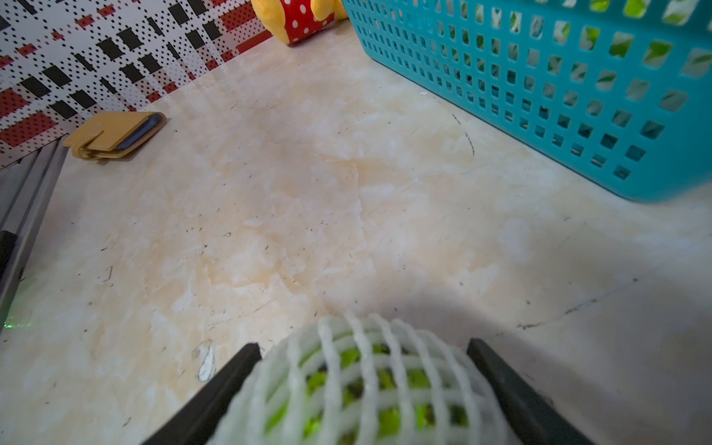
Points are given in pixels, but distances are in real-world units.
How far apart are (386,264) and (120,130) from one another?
0.366m

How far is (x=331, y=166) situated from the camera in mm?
205

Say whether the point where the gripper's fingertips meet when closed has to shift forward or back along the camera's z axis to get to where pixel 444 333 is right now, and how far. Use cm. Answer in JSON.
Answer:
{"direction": "forward", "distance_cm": 2.5}

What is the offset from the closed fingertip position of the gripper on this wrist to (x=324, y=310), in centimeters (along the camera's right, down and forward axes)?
(-2.0, -0.2, 4.5)

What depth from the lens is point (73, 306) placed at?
19.0cm

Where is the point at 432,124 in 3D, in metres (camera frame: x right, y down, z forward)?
(0.060, -0.072, 0.202)

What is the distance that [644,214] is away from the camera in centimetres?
12.6

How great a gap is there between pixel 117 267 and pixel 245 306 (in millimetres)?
137

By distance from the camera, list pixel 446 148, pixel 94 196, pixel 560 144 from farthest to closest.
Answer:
1. pixel 94 196
2. pixel 446 148
3. pixel 560 144

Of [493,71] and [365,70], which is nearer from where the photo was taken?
[493,71]

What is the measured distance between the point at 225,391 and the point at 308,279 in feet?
0.264

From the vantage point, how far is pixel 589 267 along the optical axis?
0.120m

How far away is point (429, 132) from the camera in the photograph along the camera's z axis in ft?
0.650

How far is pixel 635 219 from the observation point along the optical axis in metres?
0.126

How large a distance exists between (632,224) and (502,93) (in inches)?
3.64

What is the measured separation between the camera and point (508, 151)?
0.551 ft

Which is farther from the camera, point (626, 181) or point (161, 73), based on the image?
point (161, 73)

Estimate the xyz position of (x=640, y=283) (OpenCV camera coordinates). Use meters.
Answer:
(0.126, 0.027, 0.112)

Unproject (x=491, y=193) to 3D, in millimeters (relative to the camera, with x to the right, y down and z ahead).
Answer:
(83, -15, 155)

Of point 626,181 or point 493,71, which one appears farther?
point 493,71

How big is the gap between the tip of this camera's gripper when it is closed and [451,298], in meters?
0.058

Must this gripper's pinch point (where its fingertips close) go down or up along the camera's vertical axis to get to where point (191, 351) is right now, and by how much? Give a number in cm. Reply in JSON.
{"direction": "down", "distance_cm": 2.3}

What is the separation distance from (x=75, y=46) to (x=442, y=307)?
56.8 centimetres

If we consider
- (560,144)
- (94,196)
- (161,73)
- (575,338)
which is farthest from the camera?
(161,73)

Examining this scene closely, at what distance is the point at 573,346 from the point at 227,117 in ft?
1.164

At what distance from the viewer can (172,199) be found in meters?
0.236

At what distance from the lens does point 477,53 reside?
144 mm
